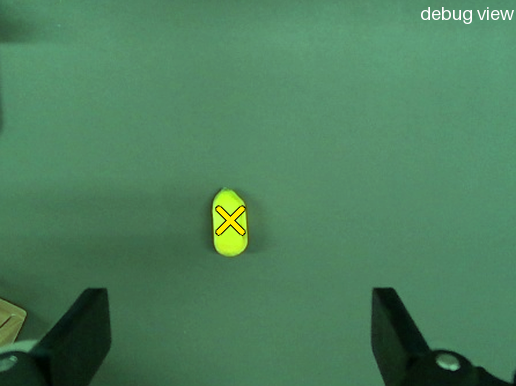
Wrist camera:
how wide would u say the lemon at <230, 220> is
47 millimeters

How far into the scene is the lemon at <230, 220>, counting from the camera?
550 millimeters

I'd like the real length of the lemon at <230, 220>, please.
85 millimeters

